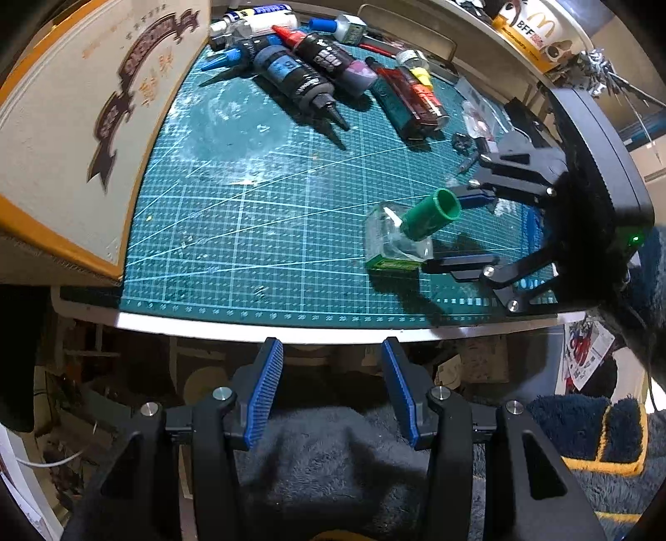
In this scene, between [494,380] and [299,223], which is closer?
[299,223]

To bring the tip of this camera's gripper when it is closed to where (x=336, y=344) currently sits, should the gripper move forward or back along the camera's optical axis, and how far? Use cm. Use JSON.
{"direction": "forward", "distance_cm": 5.3}

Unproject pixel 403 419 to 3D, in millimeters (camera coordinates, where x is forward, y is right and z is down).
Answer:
(74, 24, 46)

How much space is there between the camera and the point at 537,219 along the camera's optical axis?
294 mm

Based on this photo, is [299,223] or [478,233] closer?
[299,223]

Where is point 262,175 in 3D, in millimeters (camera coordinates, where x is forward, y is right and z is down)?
(186, -55, -81)

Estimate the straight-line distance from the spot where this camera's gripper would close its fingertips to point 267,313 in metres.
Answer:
0.059

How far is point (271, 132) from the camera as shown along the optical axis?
0.644ft

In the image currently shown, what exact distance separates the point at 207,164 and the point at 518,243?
1.172ft

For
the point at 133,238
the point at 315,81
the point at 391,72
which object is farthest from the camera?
the point at 391,72

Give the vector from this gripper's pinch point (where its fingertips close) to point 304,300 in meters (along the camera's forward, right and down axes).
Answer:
(0.047, -0.019, -0.020)

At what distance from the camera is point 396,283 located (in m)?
0.202

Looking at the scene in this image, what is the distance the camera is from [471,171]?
26.6 cm

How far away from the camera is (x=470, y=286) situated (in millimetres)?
226

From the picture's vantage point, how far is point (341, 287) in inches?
7.37

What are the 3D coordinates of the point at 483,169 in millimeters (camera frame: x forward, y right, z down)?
(162, 117, -85)

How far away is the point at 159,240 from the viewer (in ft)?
0.505

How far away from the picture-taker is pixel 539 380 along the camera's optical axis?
1.818 ft

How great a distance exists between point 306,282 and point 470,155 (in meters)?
0.271

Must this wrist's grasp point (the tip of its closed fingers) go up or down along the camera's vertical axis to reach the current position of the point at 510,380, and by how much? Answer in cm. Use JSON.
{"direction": "down", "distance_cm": 30.1}

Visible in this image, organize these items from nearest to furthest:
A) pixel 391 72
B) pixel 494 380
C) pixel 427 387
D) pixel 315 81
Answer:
pixel 427 387 → pixel 315 81 → pixel 391 72 → pixel 494 380

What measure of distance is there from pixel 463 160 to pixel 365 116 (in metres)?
0.134

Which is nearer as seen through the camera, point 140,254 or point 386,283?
point 140,254

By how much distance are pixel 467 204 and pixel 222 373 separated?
0.869 metres

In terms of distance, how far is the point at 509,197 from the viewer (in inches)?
5.92

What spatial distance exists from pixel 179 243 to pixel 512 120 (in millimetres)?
606

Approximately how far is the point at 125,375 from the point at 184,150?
0.856 m
